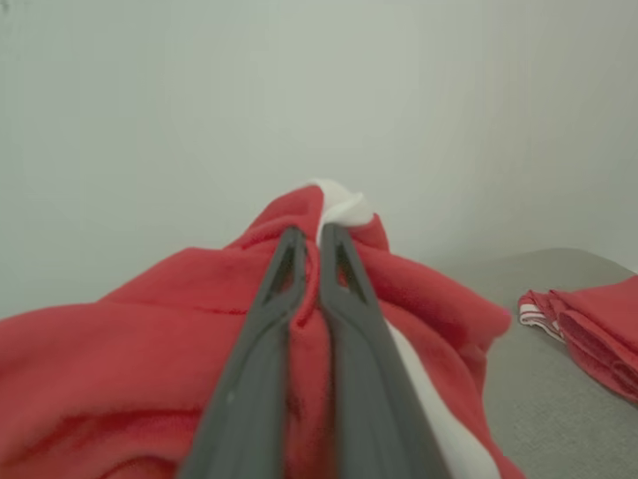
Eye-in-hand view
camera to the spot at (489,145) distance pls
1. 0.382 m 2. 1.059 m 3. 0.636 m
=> 3.
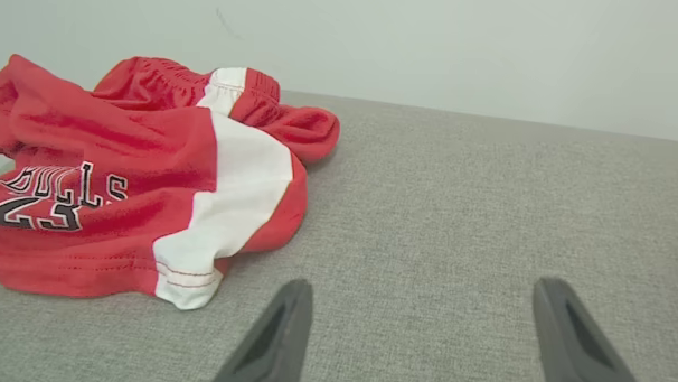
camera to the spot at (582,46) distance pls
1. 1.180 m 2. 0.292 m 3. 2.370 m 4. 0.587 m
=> 4.
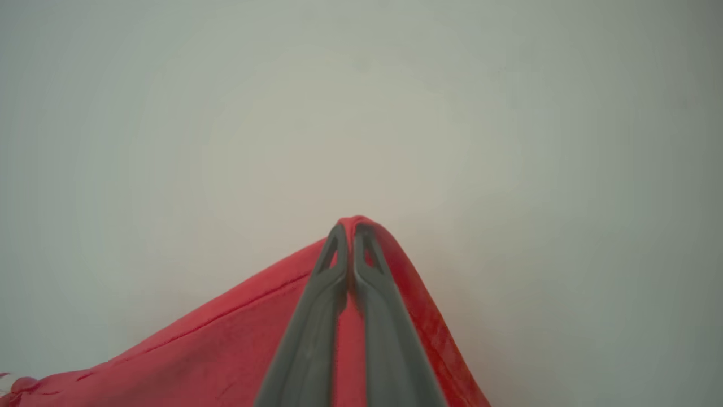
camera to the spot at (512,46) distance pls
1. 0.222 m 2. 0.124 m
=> 1.
